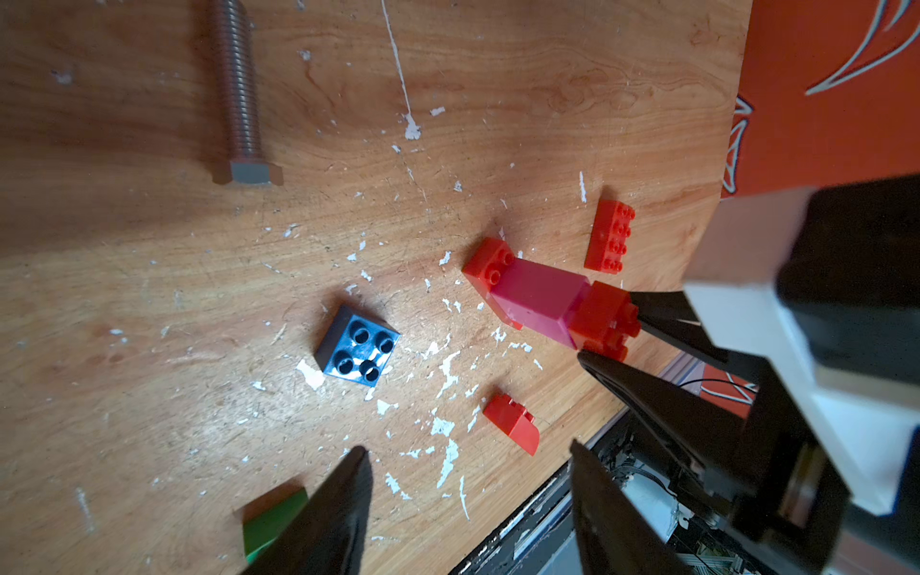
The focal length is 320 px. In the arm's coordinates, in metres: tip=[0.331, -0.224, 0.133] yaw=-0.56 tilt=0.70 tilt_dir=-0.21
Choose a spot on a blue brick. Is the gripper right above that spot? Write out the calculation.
Blue brick: at (356, 346)
Where the gripper would land: (350, 346)
Offset right in the image: about 0.003 m
Offset up in the image: about -0.001 m
Image right, in the arm's axes = (cos(yaw), sin(yaw)) = (cos(-0.56), sin(-0.56)) = (0.847, -0.531)
Image up, in the arm's axes = (-sin(yaw), cos(yaw)) = (0.531, 0.847)
Move = offset right * image right + offset up * image up = 0.003 * (0.847, -0.531) + (-0.001) * (0.531, 0.847) = (0.002, -0.002) m
Goal = tip + move = (0.331, -0.224) + (0.002, -0.002) = (0.333, -0.226) m
Distance to move = sqrt(0.002^2 + (-0.002)^2) = 0.003 m
Lined up (within 0.02 m)? 0.003 < 0.02, so yes
